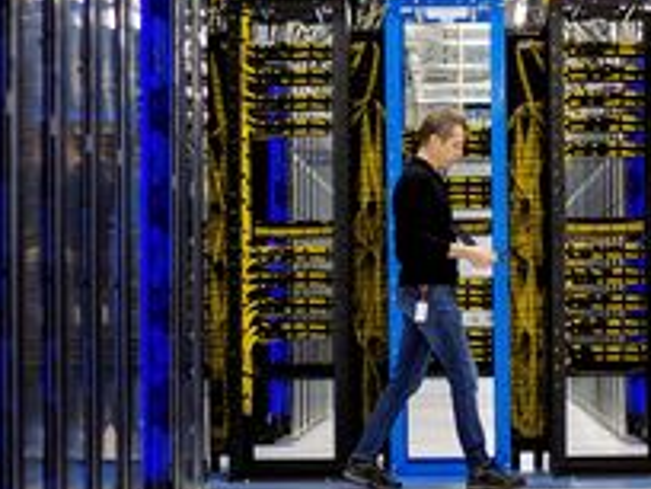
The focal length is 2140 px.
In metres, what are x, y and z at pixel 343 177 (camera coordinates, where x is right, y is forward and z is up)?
(0.10, 11.56, 0.36)

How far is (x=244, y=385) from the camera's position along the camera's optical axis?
38.6 ft

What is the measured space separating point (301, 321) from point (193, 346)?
1.10 m

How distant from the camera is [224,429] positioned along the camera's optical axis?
12.1 metres

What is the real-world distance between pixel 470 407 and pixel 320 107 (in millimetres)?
1863

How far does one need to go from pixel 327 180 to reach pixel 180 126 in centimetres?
634

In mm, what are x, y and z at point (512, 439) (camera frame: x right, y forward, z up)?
(1035, 11834, -1080)

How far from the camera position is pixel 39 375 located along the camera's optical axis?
7199 mm

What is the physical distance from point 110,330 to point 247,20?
3.31 metres

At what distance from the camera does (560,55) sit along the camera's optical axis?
1153 centimetres

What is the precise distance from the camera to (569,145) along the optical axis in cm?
1164

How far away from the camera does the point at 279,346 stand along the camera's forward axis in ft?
43.2

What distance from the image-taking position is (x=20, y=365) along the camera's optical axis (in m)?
6.86

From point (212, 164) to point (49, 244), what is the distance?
4386 mm

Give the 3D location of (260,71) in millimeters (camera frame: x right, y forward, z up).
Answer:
(-357, 11784, 946)

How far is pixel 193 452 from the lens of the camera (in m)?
10.8

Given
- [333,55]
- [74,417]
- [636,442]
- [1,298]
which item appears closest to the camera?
[1,298]

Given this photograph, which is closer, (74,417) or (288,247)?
(74,417)

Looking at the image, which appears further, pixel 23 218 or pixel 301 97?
pixel 301 97

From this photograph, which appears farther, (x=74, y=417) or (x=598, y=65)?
(x=598, y=65)

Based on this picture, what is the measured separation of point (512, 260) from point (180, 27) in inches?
97.3

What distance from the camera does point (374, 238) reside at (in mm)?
11867

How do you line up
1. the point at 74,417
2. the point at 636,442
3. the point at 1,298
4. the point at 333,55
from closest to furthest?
the point at 1,298 < the point at 74,417 < the point at 333,55 < the point at 636,442
